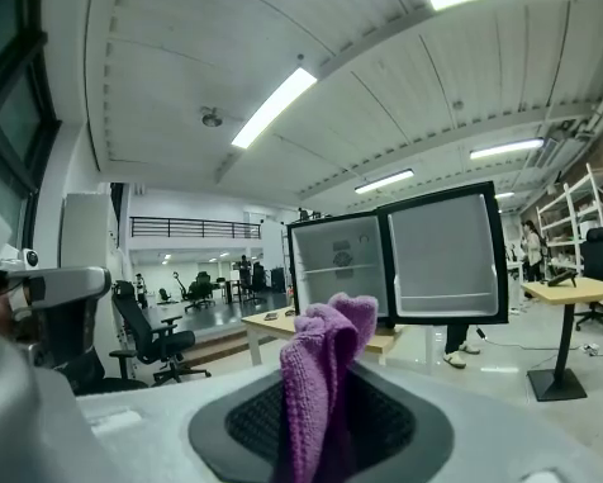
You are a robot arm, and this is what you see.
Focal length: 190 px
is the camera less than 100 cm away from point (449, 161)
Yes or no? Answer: No
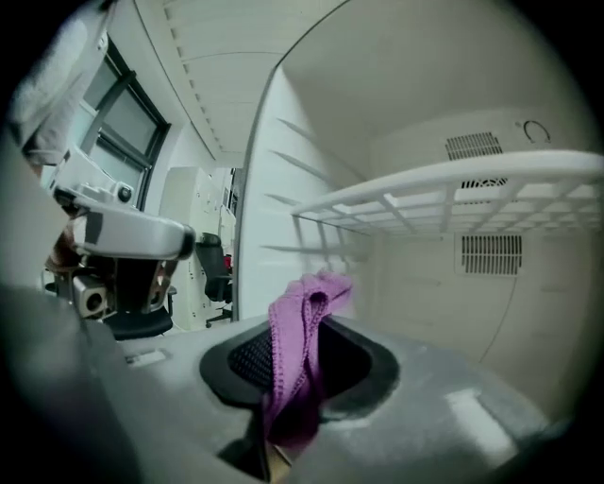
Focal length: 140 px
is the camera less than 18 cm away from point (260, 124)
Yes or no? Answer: Yes
